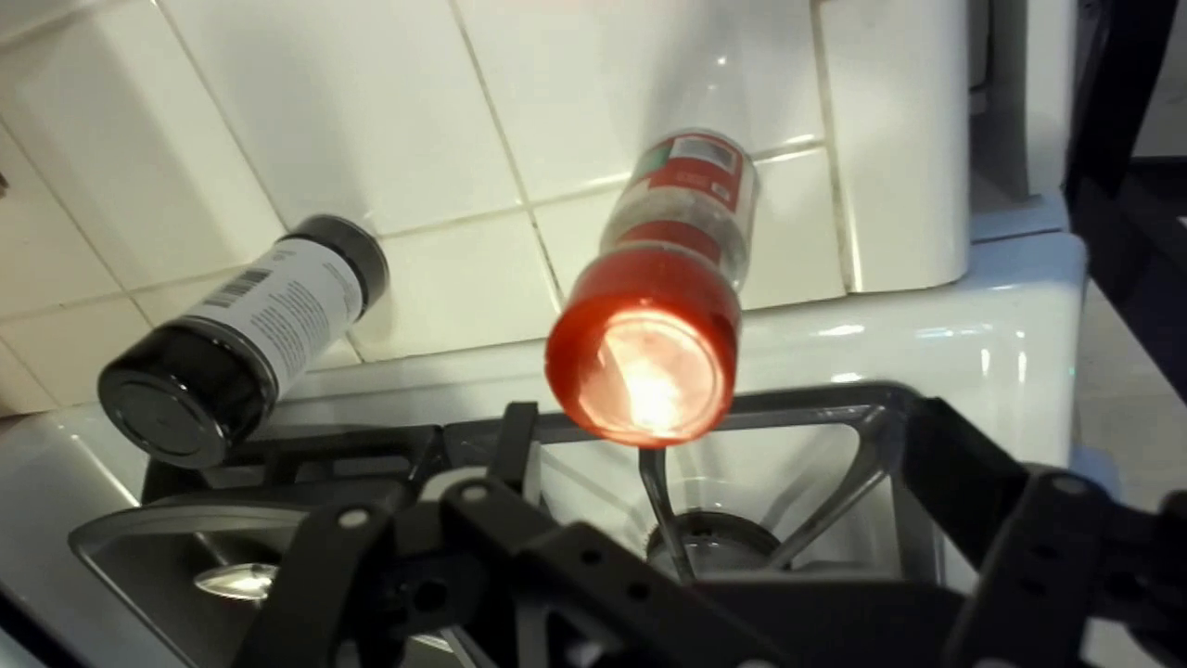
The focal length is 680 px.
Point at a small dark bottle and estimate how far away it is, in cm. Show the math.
Pixel: (269, 324)
Edges: (130, 440), (378, 248)
Span in pixels = √((378 − 130)² + (440 − 248)²) = 314 px
True span ≈ 11.5 cm
Distance = focal length × true span ÷ span in pixels = 680 × 11.5 ÷ 314 = 24.9 cm
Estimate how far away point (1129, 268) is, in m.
0.78
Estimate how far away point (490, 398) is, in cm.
33.7
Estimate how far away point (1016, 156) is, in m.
0.28
